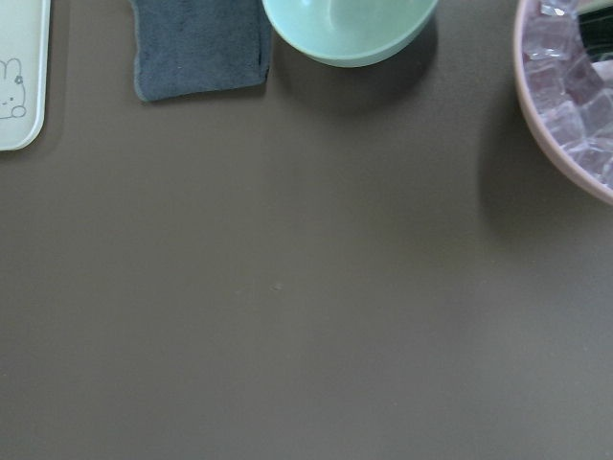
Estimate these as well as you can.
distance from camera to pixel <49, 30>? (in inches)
17.6
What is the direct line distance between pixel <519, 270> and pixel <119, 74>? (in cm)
39.0
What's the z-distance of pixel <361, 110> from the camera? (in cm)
35.8
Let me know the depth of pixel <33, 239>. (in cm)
43.2
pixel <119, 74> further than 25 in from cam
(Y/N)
N
